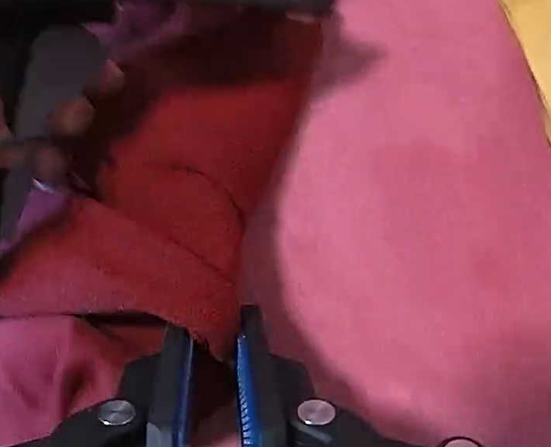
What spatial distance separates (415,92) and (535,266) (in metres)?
0.077

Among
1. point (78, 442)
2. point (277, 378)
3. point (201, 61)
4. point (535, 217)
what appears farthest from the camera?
point (201, 61)

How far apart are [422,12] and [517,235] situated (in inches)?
4.07

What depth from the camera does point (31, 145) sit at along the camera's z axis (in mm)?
141

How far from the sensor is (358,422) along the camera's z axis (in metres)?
0.080

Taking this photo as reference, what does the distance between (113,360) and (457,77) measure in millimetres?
155

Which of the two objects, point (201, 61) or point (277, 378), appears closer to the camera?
point (277, 378)

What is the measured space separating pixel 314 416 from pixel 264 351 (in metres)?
0.023

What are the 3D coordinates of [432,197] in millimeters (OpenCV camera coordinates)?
(51, -8, 149)

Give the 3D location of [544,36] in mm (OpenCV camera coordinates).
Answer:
(101, -65, 147)

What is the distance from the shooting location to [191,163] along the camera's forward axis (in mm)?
171

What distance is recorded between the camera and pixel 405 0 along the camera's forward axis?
18.9 cm

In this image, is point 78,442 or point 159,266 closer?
point 78,442

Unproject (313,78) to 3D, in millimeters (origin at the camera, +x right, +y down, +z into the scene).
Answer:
(16, -60, 192)

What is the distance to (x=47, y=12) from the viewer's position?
12.7 cm

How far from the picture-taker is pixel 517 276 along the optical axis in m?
0.128

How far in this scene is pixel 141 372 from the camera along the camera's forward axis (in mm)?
96

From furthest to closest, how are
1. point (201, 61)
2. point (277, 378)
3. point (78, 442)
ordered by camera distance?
point (201, 61) → point (277, 378) → point (78, 442)

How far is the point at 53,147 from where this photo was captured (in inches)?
5.89

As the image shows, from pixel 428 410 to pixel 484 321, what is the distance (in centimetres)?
2.9

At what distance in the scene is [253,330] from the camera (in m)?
0.109

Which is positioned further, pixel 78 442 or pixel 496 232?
pixel 496 232

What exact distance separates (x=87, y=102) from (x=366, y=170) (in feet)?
0.325
